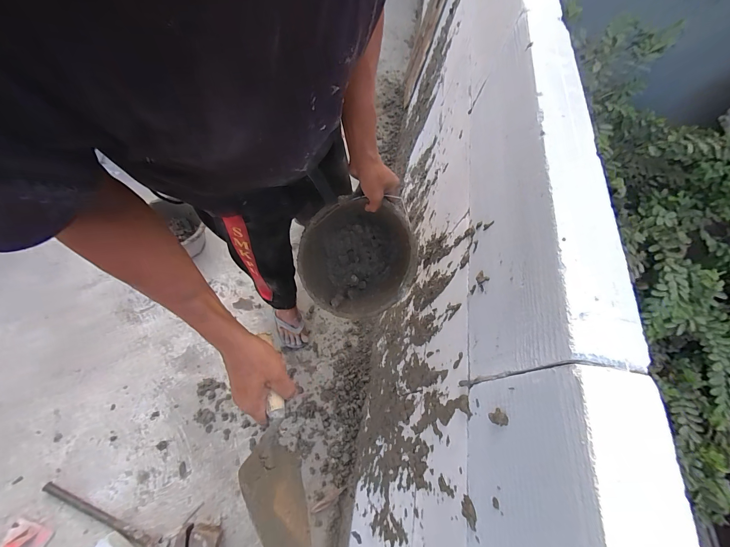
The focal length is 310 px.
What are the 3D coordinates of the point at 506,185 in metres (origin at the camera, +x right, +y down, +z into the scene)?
(0.208, -0.129, 0.454)

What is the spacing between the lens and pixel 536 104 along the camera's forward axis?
1.391ft

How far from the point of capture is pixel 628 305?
0.298 meters

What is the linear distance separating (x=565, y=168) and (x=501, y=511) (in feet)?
1.277

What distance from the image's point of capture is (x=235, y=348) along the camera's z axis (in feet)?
1.314

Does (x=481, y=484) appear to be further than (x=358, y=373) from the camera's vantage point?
No

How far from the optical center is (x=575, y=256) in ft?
1.029

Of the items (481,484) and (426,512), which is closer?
(481,484)

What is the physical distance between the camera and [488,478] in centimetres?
35.3

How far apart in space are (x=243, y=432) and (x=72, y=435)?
1.868ft

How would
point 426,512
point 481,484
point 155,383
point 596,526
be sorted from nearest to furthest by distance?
1. point 596,526
2. point 481,484
3. point 426,512
4. point 155,383

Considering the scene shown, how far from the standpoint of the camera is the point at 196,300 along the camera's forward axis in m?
0.389

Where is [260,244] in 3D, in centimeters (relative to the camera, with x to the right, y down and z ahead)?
(-22.6, -6.3, 67.2)

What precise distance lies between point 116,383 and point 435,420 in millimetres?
1216

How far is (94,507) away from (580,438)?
4.633 feet

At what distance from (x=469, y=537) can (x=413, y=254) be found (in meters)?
0.436

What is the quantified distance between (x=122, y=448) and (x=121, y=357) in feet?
1.051

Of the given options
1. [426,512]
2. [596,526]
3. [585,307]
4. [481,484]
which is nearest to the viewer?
[596,526]

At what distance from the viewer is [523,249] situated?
1.231ft

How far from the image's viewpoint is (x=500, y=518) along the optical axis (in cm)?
32.0

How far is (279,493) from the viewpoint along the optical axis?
39.0cm

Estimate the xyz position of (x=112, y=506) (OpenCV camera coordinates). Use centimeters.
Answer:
(-81.3, 74.9, 99.5)

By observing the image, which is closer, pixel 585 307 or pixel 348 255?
pixel 585 307
